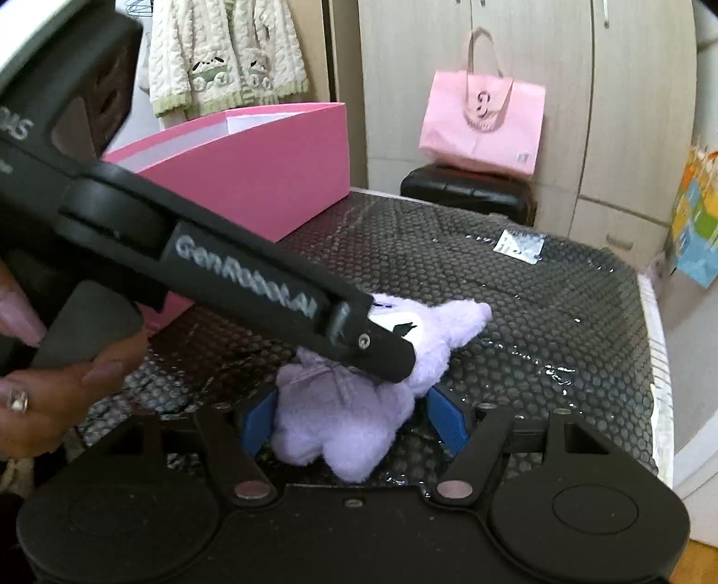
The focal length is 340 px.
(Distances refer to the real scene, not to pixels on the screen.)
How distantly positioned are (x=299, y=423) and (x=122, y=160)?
14.59 inches

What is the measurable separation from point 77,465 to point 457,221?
33.9 cm

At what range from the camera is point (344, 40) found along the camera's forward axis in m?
0.96

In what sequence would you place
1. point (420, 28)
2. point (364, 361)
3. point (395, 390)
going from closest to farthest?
1. point (364, 361)
2. point (395, 390)
3. point (420, 28)

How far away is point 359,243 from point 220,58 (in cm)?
96.6

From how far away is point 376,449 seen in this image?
12.4cm

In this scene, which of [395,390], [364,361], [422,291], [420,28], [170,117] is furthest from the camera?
[170,117]

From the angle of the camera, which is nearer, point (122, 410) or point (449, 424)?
point (449, 424)

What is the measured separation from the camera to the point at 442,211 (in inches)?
13.77

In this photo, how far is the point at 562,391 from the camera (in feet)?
0.53

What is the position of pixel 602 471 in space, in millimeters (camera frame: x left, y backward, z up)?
(-51, -50, -36)

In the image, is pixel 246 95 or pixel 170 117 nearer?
pixel 170 117

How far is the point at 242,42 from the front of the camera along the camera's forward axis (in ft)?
2.83

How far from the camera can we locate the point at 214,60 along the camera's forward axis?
0.81 metres

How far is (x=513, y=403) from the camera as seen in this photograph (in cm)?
15.8

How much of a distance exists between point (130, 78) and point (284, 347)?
0.549ft

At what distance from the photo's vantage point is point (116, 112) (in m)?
0.11

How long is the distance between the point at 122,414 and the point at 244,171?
19.2 centimetres

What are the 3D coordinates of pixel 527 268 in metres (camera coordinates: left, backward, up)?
(-0.138, -0.258, 0.021)

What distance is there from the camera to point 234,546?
0.130ft

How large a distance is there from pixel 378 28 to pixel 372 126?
1.131ft

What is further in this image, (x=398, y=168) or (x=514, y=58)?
(x=398, y=168)

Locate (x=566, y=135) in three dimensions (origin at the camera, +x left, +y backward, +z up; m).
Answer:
(-0.587, -0.768, 0.453)
